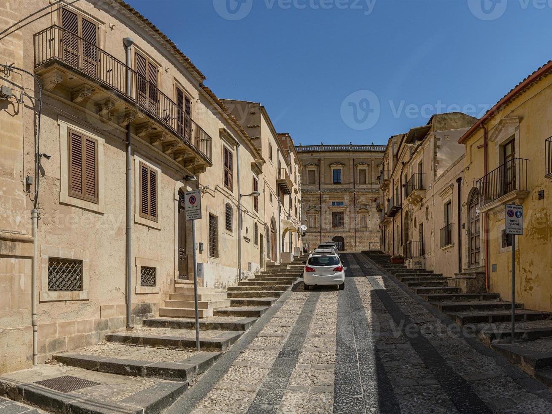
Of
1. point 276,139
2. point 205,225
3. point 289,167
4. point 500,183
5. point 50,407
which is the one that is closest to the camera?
point 50,407

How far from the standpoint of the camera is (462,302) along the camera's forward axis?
451 inches

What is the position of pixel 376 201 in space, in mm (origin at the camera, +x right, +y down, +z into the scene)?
(11580, -577, 54471)

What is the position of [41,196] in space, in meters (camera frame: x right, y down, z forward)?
(-3.92, -0.18, 8.94)

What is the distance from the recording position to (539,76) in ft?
33.9

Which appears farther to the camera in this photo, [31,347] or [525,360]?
[31,347]

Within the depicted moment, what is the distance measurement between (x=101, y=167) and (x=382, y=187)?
107 feet

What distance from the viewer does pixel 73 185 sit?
31.6 feet

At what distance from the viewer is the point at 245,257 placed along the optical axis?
19908mm

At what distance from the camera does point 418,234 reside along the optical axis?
2384cm

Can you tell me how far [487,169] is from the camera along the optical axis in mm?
13339

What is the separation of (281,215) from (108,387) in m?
24.7

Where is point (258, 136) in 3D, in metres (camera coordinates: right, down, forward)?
(-0.77, -3.58, 25.21)

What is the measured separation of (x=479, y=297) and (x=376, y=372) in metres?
7.06

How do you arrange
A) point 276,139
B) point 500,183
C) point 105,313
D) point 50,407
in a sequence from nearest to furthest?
point 50,407 < point 105,313 < point 500,183 < point 276,139

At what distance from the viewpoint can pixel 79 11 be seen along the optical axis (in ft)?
34.1

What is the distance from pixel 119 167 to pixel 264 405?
677 cm

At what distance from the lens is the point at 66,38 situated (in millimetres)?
9940

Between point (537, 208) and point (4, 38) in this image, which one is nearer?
point (4, 38)

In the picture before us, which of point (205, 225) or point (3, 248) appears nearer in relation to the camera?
point (3, 248)

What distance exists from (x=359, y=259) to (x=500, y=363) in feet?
92.5

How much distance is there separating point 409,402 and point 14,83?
26.0 ft

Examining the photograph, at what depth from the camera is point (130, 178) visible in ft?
36.2
